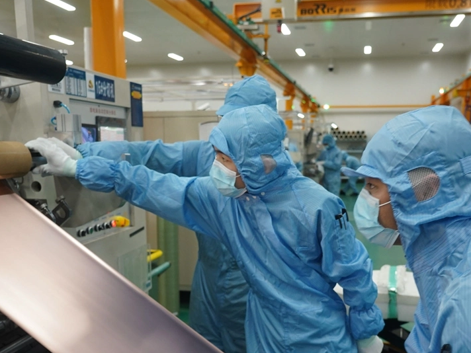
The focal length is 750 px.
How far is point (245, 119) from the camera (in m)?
2.39
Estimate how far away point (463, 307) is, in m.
1.74
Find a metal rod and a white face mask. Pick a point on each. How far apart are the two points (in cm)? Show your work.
Metal rod: at (14, 347), depth ≈ 233.3 cm
White face mask: at (372, 221), depth ≈ 202.8 cm
Difference across the image ≈ 111.8 cm
Depth difference = 233.3 - 202.8 = 30.5 cm
Distance = √(difference across the image² + depth difference²) = √(111.8² + 30.5²) = 115.9 cm
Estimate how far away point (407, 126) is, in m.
1.87
